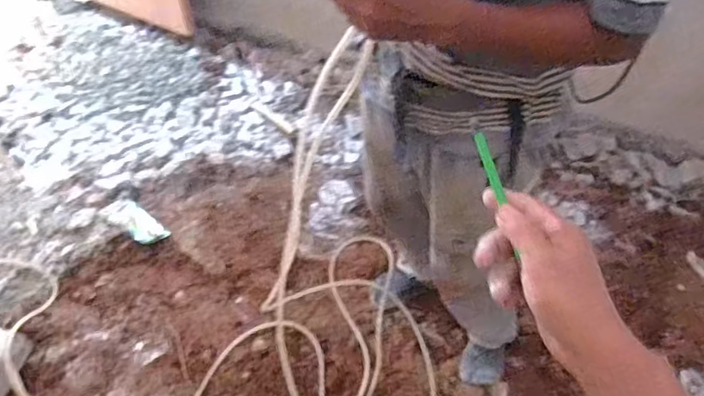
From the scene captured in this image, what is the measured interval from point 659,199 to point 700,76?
0.484 meters

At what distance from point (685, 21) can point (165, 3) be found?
1.953m

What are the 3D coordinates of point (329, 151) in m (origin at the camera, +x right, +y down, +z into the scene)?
(-0.081, -0.163, 1.960)

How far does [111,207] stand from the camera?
179.8cm

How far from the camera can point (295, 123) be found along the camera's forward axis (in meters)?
1.986

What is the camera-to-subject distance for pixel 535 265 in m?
0.391

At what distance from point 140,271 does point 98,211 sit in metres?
0.302

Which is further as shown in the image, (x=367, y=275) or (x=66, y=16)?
(x=66, y=16)

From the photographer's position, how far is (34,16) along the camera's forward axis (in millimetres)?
2495

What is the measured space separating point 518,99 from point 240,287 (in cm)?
103.8

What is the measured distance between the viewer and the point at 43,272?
1662 mm

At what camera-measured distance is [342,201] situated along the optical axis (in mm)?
1795

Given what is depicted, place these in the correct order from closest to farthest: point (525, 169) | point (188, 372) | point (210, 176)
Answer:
point (525, 169) → point (188, 372) → point (210, 176)

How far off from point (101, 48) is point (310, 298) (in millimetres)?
1581

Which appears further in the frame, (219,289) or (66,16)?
(66,16)

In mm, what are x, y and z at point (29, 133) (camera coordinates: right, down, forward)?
(-1174, -238, 2034)

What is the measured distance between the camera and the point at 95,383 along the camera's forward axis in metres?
1.433

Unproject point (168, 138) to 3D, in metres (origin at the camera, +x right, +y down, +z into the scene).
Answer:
(-0.663, -0.217, 2.012)

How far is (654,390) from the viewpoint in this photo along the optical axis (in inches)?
13.53

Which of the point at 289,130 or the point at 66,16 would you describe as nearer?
the point at 289,130

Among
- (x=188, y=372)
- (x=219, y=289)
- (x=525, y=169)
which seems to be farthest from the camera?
(x=219, y=289)

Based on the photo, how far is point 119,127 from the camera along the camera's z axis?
6.712 feet

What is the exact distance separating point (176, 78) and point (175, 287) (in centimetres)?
98.0
